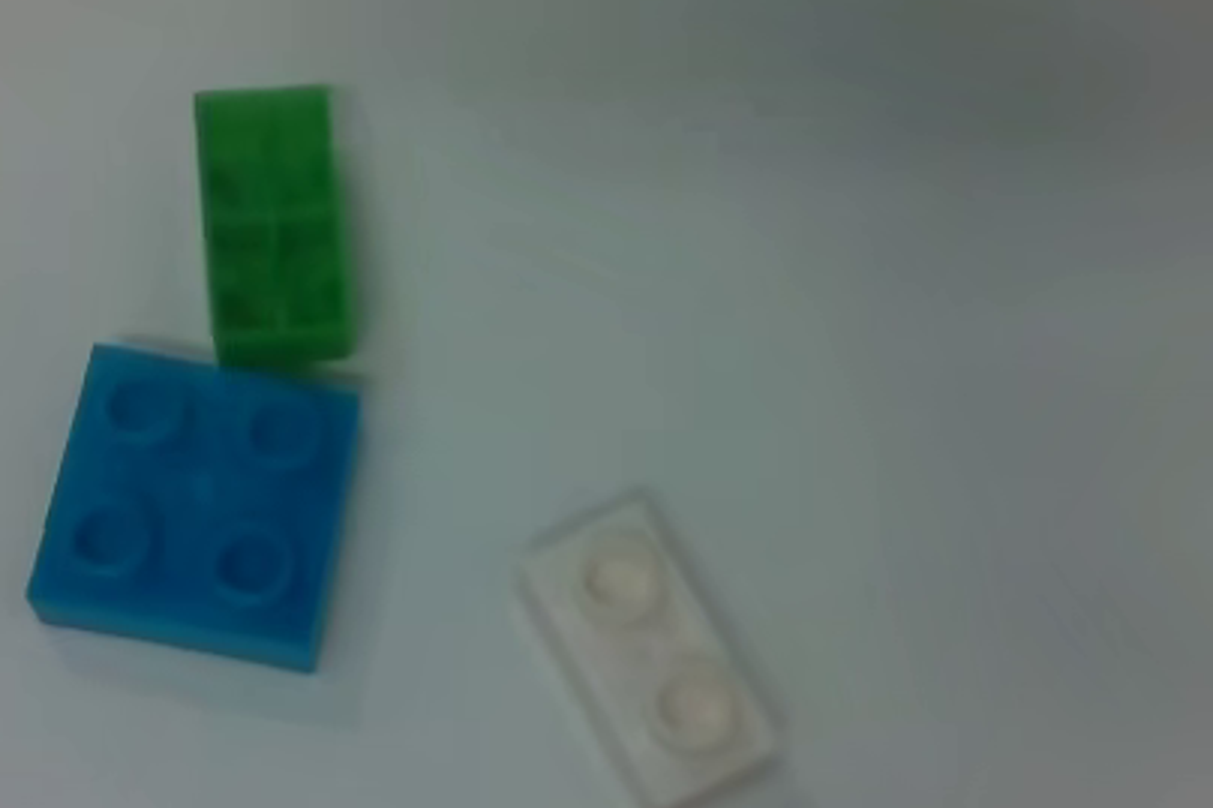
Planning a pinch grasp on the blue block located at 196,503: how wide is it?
3.1 cm or so.
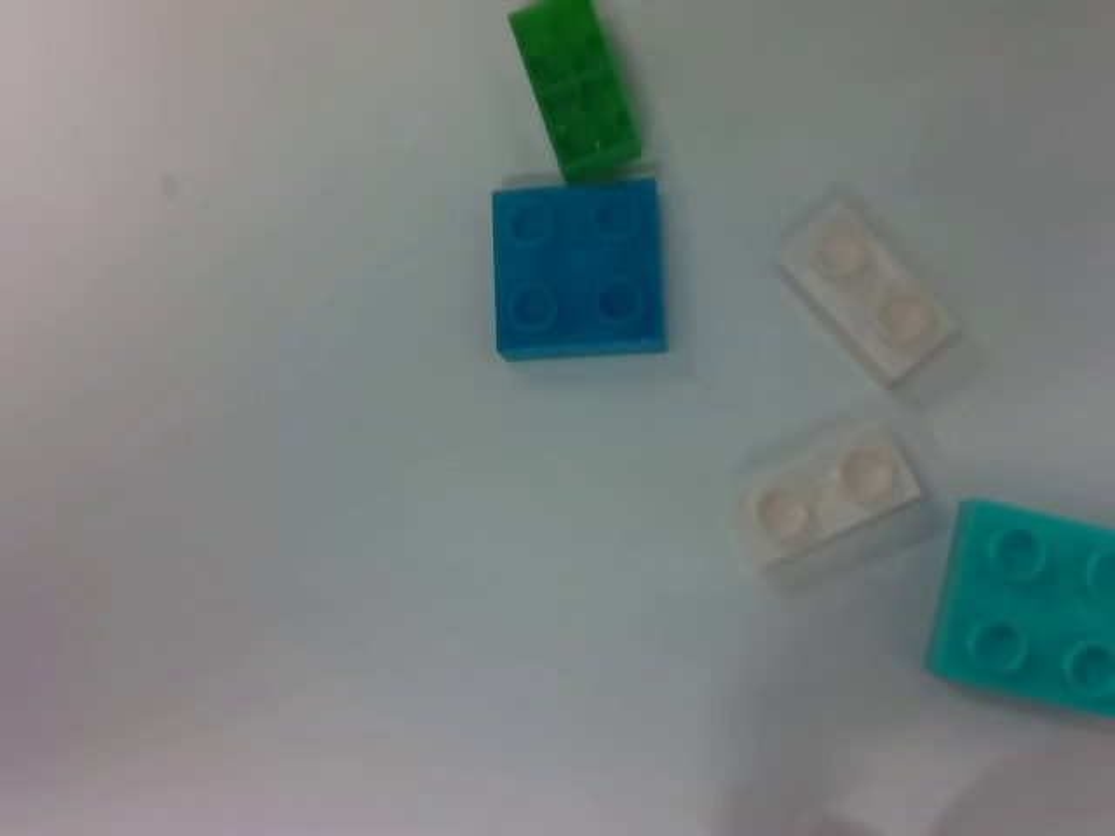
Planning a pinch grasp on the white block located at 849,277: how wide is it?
1.7 cm or so.
